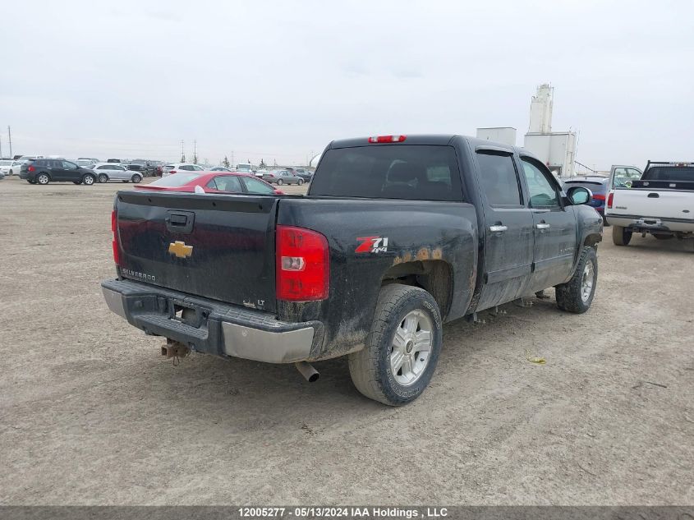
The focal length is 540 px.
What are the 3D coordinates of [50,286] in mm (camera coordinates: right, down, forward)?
(-3882, 344, 7082)

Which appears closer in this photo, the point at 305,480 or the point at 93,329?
the point at 305,480

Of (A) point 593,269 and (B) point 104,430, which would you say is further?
(A) point 593,269

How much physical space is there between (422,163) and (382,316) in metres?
1.63

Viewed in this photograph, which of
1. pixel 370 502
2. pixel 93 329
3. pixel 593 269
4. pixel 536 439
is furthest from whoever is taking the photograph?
pixel 593 269

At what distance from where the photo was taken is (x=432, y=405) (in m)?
3.82

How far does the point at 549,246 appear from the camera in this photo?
5.35 metres

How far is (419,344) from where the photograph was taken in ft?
12.7

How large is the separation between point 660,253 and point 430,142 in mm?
9739

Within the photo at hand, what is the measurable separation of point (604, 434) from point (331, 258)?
6.84 ft

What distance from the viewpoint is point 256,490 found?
277cm

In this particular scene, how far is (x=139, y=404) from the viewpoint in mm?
3742

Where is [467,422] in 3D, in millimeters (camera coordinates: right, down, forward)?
(795, 1070, 3561)

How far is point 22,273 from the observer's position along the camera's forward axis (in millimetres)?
7812

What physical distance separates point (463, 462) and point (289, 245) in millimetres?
1574

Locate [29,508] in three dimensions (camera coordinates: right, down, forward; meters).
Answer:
(-1.52, 1.19, 2.59)

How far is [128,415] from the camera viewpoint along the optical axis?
11.7 feet

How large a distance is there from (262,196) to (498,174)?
2.53 metres

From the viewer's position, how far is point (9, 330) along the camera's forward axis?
523 cm

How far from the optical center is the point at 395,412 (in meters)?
3.68

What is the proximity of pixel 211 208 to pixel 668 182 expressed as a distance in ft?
36.5

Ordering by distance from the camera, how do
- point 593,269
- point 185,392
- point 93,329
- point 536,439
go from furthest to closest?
point 593,269
point 93,329
point 185,392
point 536,439

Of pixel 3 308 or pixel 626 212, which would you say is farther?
pixel 626 212
